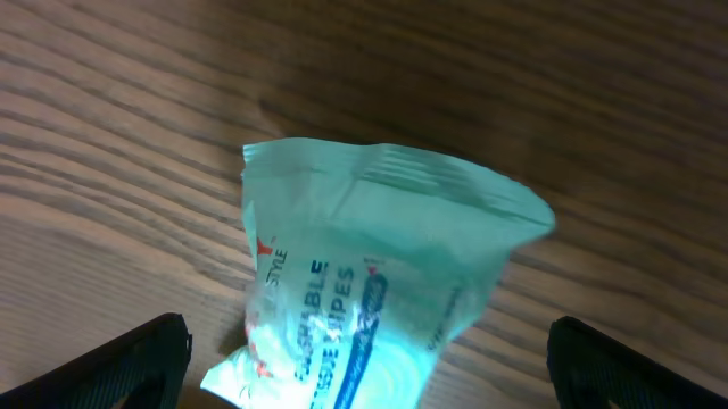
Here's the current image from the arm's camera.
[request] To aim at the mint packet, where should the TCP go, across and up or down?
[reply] 0.006 metres right / 0.029 metres up
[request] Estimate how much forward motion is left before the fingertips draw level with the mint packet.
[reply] 0.006 metres
